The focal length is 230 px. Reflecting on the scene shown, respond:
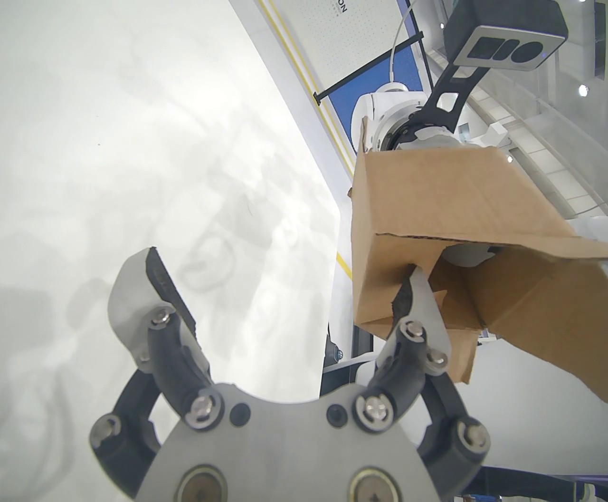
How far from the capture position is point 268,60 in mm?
1910

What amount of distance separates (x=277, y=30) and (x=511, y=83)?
5237 mm

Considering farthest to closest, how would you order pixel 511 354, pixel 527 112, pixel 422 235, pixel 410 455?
pixel 527 112, pixel 511 354, pixel 422 235, pixel 410 455

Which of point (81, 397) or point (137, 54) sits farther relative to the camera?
point (137, 54)

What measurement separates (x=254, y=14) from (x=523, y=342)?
9.480 ft

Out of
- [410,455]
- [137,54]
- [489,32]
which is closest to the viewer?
[410,455]

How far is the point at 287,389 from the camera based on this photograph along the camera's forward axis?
337mm

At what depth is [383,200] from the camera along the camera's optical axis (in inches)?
4.41

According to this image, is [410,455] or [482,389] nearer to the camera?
[410,455]

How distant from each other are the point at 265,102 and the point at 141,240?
39.5cm

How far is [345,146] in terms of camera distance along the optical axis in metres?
3.049

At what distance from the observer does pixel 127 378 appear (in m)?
0.173

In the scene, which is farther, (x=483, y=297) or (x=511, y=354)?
(x=511, y=354)

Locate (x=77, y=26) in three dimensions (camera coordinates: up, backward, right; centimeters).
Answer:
(21.5, -18.1, -20.0)

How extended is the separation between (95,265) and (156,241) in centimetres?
5.5

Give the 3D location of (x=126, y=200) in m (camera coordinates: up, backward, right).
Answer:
(0.050, -0.201, -0.149)

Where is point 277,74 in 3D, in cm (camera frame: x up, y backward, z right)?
(164.1, -201.2, -11.9)

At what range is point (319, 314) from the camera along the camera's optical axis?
474 mm

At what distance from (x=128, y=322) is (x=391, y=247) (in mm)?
110

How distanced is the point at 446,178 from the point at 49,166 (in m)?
0.266

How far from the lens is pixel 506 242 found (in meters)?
0.086

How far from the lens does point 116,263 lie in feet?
0.605

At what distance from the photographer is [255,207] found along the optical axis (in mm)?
361
